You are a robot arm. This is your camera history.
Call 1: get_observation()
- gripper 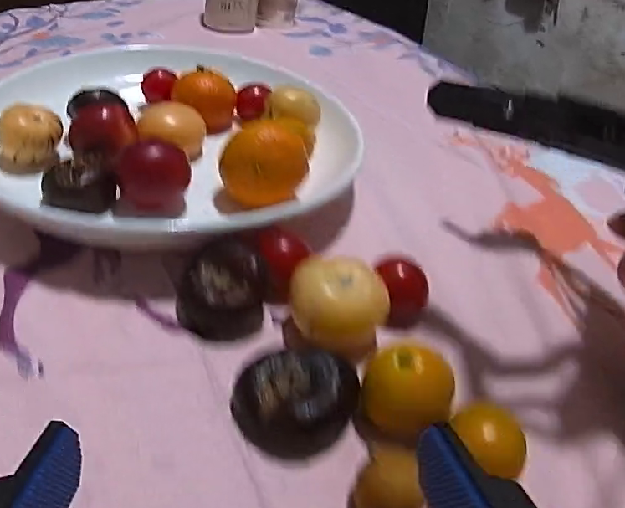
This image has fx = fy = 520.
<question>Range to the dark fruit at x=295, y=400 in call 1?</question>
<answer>Around 17.7cm.</answer>
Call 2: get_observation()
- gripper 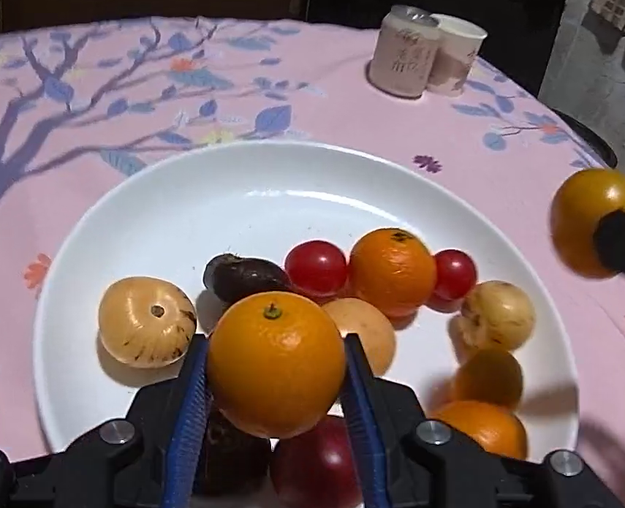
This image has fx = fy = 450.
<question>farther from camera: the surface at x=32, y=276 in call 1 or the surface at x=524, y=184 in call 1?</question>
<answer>The surface at x=524, y=184 in call 1.</answer>
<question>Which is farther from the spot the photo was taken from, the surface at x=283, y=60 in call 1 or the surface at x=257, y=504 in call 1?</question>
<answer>The surface at x=283, y=60 in call 1.</answer>
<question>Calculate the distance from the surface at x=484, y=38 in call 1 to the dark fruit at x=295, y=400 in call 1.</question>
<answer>Around 182.2cm.</answer>
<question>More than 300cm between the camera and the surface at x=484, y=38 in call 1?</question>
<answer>No.</answer>
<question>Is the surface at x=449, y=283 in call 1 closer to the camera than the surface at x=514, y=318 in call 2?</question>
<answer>No.</answer>
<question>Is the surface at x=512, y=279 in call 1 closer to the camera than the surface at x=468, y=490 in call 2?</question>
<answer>No.</answer>
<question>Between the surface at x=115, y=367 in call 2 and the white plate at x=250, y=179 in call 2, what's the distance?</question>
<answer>Around 13.8cm.</answer>
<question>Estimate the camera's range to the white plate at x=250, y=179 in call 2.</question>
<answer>Around 26.5cm.</answer>
